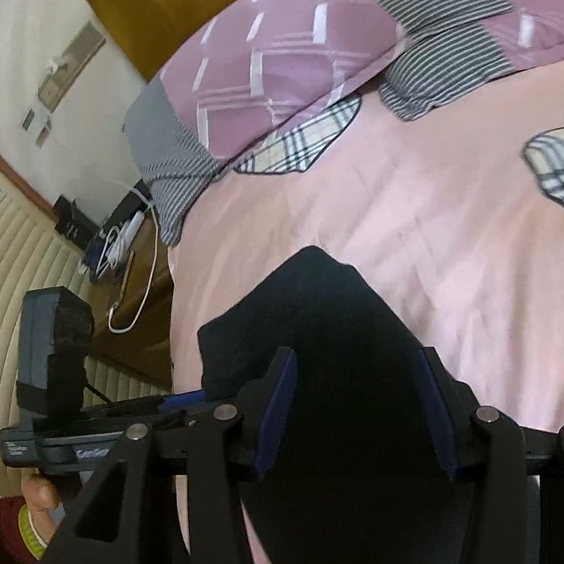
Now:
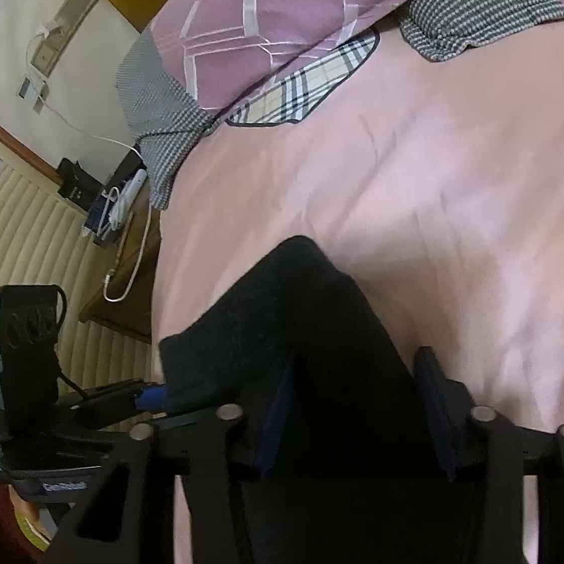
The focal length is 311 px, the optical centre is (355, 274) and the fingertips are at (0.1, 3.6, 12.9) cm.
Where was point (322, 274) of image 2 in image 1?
[335, 273]
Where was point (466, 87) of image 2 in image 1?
[432, 139]
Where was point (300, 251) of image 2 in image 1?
[314, 255]
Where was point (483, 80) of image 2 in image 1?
[444, 134]
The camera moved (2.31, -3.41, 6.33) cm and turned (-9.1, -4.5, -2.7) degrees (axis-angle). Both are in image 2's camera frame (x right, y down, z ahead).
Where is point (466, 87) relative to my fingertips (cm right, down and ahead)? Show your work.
Match in image 1: (432, 139)
Lens distortion: too large to triangulate
Depth ≈ 18.2 cm
Right of the camera ≈ 7.9 cm
Down from the camera ≈ -13.4 cm
Offset = (right, down, depth) − fingertips = (7.9, -13.4, 18.2) − (0.1, 3.6, 12.9) = (7.8, -17.0, 5.3) cm
Between the fingers? no
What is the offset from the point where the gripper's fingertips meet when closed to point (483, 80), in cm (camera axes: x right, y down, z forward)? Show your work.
Match in image 1: (444, 134)
Lens distortion: too large to triangulate
Depth ≈ 17.8 cm
Right of the camera ≈ 9.2 cm
Down from the camera ≈ -14.0 cm
Offset = (right, down, depth) − fingertips = (9.2, -14.0, 17.8) − (0.1, 3.6, 12.9) = (9.1, -17.6, 4.9) cm
Between the fingers? no
